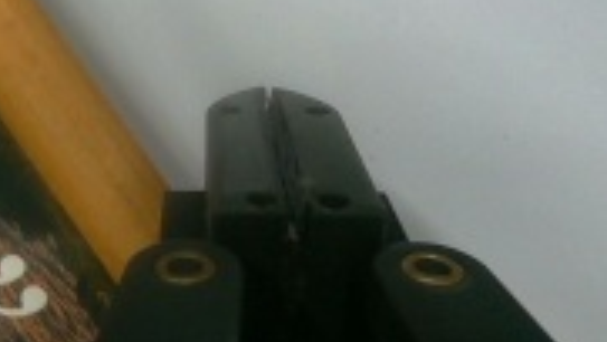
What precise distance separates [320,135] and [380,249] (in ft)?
0.06

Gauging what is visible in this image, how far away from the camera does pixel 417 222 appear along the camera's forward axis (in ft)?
0.45

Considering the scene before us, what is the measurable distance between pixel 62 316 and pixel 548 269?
8.6 cm

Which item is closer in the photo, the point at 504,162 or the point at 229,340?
the point at 229,340

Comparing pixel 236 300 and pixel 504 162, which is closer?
pixel 236 300

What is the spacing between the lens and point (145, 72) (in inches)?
5.56

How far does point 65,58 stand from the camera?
10.9 centimetres

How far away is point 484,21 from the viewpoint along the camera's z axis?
0.520 ft

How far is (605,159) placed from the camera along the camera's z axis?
5.88 inches

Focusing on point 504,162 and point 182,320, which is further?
point 504,162

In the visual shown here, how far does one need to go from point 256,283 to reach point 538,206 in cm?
8.1

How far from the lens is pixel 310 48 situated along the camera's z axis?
0.15 metres

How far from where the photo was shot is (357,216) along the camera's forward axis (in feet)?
0.26

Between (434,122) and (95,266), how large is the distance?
0.255 feet

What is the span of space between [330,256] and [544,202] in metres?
0.08

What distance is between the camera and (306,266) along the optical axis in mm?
78

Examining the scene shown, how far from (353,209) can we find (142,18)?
0.09 meters

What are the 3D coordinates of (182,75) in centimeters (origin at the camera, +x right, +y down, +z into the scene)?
(-2.4, -1.9, 14.2)

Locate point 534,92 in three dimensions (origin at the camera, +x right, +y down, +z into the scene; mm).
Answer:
(45, -16, 153)

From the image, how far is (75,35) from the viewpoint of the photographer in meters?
0.14

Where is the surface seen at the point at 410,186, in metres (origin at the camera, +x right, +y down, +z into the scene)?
(0.019, 0.003, 0.141)
